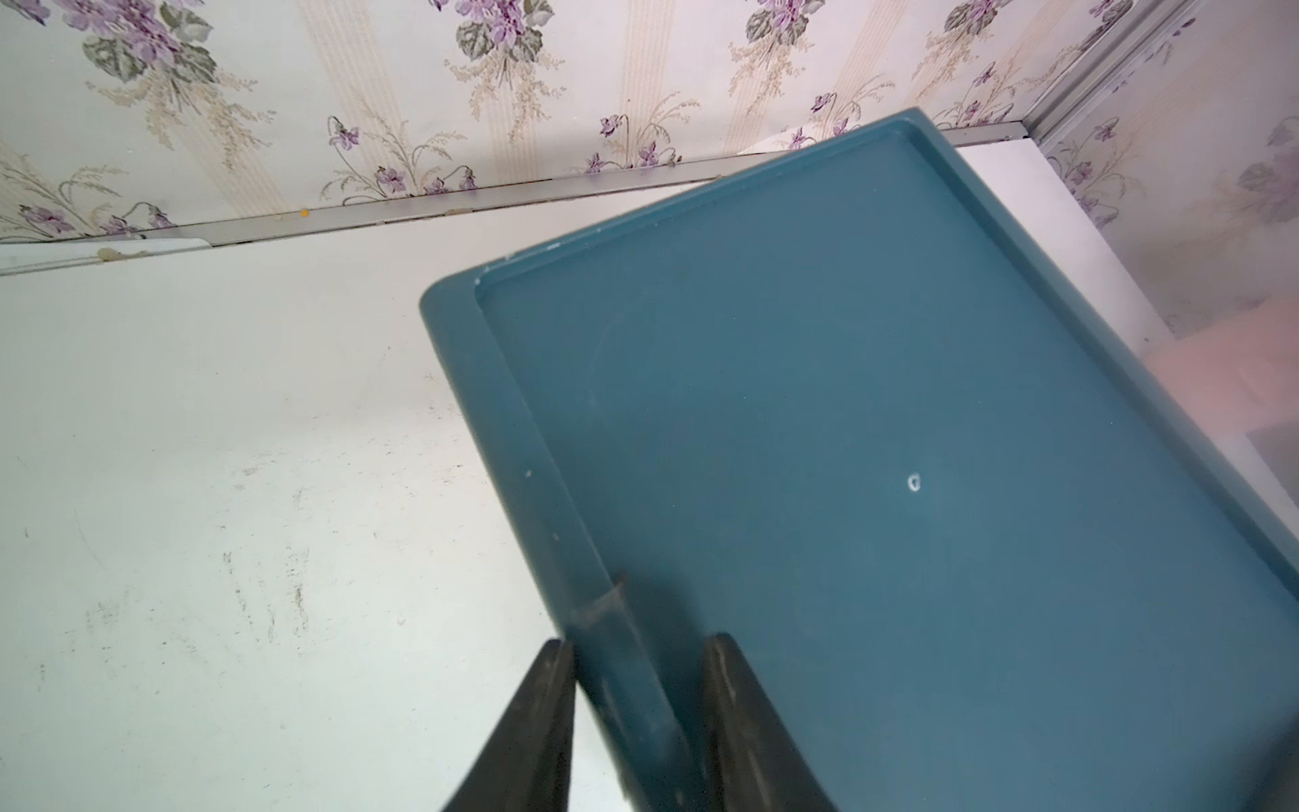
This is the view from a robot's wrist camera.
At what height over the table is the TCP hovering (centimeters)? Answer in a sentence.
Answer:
The drop is 21.9 centimeters.
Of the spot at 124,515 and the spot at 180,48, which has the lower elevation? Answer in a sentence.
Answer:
The spot at 124,515 is lower.
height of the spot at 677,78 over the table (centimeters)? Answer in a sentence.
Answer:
Its height is 6.0 centimeters.
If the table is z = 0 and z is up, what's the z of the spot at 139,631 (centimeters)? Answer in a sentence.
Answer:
Its height is 0.0 centimeters.
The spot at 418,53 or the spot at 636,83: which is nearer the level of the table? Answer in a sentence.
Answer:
The spot at 636,83 is lower.
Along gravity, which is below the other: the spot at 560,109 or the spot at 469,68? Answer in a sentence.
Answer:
It's the spot at 560,109.
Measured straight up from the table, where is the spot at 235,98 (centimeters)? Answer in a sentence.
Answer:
Its height is 7.6 centimeters.
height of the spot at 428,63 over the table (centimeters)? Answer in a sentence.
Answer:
Its height is 8.6 centimeters.
